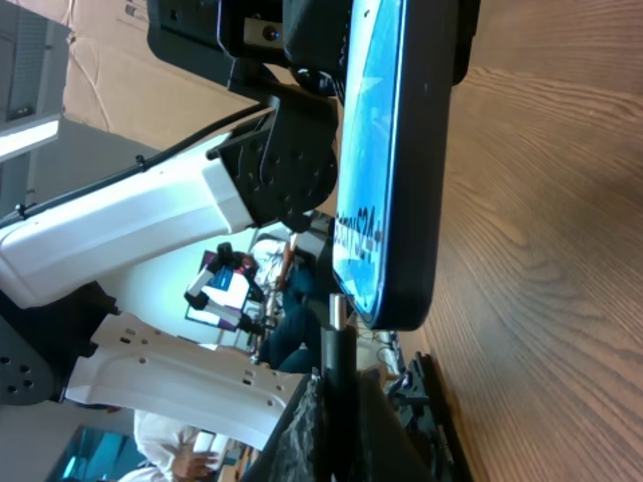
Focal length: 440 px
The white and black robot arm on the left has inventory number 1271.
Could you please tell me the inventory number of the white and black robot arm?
The inventory number of the white and black robot arm is 1271.
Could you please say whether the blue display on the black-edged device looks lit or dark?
The blue display looks lit.
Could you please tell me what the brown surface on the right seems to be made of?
Wood, or a wood-look material
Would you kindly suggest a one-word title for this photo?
Robotics
how far is the spot at [338, 351] from point [235, 434] in real life
Give it in metres. Answer in a sentence.
The spot at [338, 351] lies at a distance from point [235, 434] of about 0.329 m.
